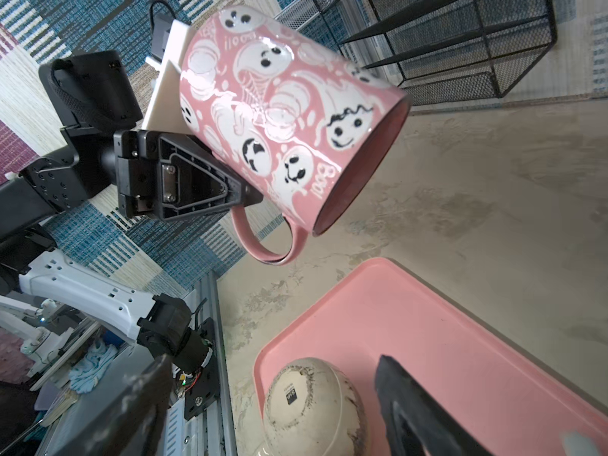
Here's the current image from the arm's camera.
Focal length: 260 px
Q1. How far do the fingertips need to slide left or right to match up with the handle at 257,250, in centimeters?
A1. The sideways correction needed to align the end effector with the handle at 257,250 is 1.0 cm left.

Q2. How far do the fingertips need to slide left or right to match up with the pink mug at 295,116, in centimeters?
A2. The sideways correction needed to align the end effector with the pink mug at 295,116 is 1.1 cm right.

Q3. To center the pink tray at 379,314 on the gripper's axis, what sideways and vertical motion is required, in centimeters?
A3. The sideways and vertical offset from the gripper's axis to the pink tray at 379,314 is 14.6 cm right and 17.3 cm down.

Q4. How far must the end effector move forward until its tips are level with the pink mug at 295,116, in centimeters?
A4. Along the gripper's pointing direction, the pink mug at 295,116 lies ahead of the fingertips by 6.4 cm.

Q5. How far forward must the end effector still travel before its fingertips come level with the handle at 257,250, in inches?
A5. The approach depth from the fingertips to the handle at 257,250 is about 3.8 in.

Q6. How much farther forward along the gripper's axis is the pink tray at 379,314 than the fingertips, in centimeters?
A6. In the pointing direction, the distance still to close between the jaws and the pink tray at 379,314 is 19.9 cm.

